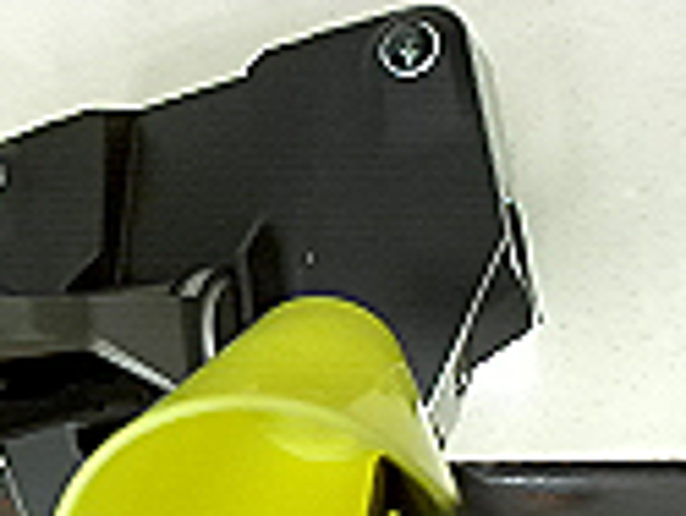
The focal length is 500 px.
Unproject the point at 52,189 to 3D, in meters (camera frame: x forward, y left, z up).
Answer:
(0.585, 0.344, 0.082)

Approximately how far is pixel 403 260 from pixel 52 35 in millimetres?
837

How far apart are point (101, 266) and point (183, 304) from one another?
0.224 meters

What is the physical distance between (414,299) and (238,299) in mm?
149

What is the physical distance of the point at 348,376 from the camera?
126 millimetres

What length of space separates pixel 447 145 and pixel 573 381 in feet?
1.301

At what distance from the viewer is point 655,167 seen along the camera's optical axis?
2.121ft

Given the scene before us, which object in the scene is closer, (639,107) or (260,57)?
(260,57)

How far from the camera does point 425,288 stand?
0.419 metres

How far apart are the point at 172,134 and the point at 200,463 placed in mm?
532

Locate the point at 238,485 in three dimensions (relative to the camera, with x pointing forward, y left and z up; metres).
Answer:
(0.143, 0.030, -0.066)

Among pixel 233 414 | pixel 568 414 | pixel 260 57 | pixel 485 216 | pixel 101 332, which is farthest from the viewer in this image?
pixel 568 414

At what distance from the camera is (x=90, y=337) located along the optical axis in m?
0.306

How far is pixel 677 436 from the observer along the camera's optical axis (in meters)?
0.616

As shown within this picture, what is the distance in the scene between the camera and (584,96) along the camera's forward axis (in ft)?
2.218

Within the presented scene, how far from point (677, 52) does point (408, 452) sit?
0.759 meters

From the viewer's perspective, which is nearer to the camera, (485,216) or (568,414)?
(485,216)

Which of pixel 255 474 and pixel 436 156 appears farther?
pixel 436 156

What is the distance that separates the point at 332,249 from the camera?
1.482 feet

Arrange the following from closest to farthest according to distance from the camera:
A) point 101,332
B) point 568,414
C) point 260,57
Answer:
point 101,332
point 260,57
point 568,414

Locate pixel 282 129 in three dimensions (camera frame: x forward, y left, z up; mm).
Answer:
(493, 60, 129)

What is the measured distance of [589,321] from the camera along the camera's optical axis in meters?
0.652

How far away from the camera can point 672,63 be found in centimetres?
65.3
